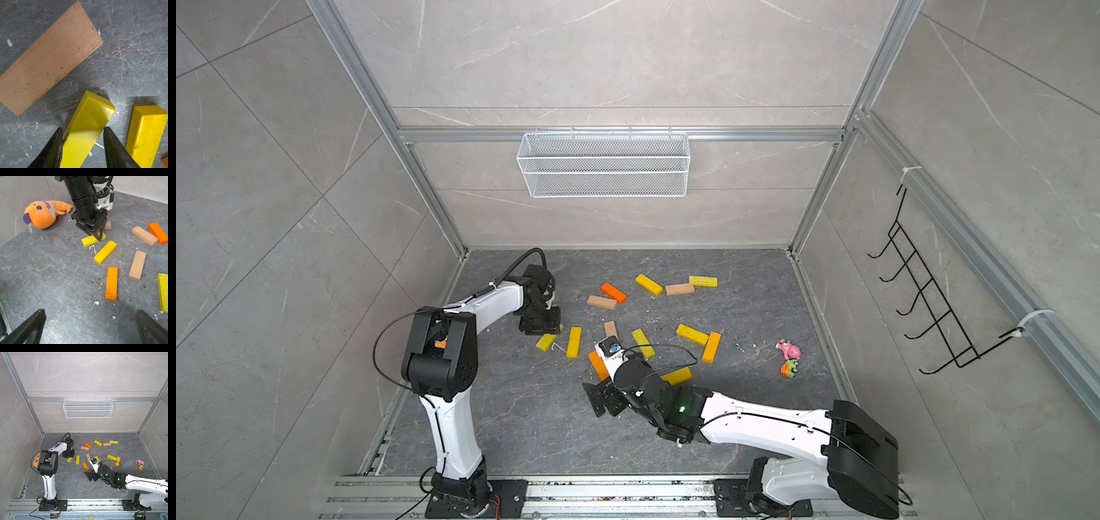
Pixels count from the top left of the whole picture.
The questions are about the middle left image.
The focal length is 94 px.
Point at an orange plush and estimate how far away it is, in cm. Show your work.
Location: (41, 215)
Edge pixels: (23, 215), (63, 214)
Size in the image = sqrt((63 - 23)**2 + (215 - 214)**2) = 40 px
Real size ~ 17.2 cm
Distance from the camera = focal length * real size / size in the image = 94 * 17.2 / 40 = 40.4 cm
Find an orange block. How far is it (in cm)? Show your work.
Location: (112, 283)
Edge pixels: (110, 299), (114, 267)
Size in the image = sqrt((114 - 110)**2 + (299 - 267)**2) = 32 px
Real size ~ 8.7 cm
Distance from the camera = focal length * real size / size in the image = 94 * 8.7 / 32 = 25.6 cm
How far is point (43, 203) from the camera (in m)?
0.399
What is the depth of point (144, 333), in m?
0.082
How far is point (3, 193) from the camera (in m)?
0.413
